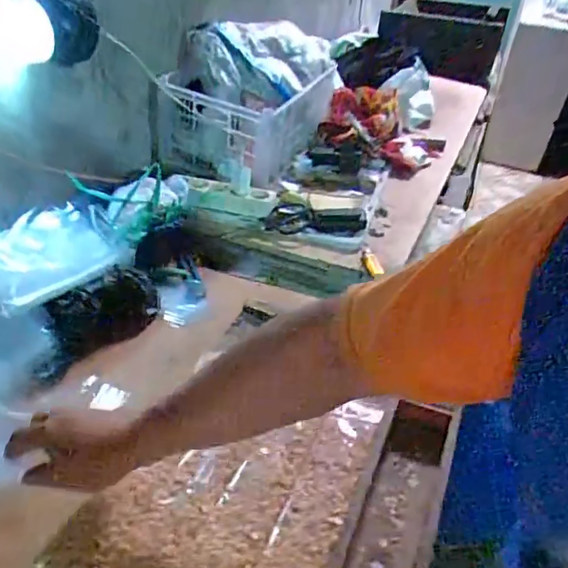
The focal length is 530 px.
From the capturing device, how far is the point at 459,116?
1.616m

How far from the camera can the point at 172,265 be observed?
0.957 meters

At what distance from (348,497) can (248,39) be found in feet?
3.277

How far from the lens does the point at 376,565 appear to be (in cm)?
53.7

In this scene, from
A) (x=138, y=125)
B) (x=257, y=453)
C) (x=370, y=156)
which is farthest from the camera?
(x=370, y=156)

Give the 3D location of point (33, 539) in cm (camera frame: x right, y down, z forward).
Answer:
(-29.3, 29.9, 62.1)

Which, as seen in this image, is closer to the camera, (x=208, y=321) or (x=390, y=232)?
(x=208, y=321)

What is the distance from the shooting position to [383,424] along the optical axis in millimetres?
617

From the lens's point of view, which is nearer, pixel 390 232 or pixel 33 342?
pixel 33 342

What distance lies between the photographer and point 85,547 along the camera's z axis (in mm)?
508

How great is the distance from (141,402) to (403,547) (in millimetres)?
406

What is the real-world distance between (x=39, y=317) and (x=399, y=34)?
1.446m

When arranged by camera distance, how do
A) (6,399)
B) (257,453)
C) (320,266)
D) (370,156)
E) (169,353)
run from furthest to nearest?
1. (370,156)
2. (320,266)
3. (169,353)
4. (6,399)
5. (257,453)

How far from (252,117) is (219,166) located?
0.199 meters

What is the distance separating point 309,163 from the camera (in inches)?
49.19

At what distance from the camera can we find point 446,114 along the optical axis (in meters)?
1.624

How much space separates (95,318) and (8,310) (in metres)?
0.121

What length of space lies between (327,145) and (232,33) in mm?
344

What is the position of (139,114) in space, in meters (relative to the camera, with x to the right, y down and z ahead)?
(-0.302, -0.354, 1.106)

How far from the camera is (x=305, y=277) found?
998 mm

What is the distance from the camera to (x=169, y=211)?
0.967 metres

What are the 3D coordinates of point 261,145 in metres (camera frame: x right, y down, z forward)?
(-0.051, -0.308, 1.176)

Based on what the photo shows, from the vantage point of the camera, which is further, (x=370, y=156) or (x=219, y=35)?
(x=370, y=156)
